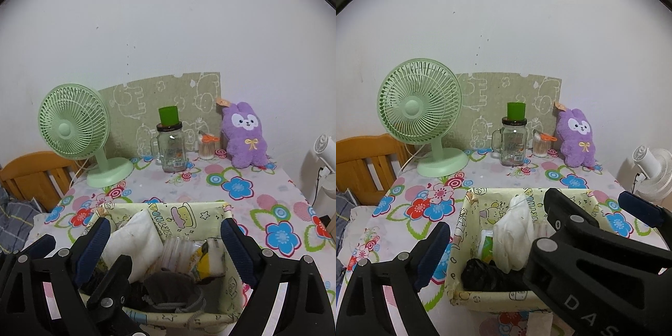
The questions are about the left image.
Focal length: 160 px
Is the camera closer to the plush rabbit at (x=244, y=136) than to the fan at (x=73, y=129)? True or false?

False

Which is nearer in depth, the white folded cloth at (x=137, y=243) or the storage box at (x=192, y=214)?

The white folded cloth

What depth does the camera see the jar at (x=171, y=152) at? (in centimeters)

43.0cm

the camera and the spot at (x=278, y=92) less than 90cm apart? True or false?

True

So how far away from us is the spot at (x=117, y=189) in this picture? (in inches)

17.3in

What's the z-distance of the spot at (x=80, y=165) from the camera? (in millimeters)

593mm

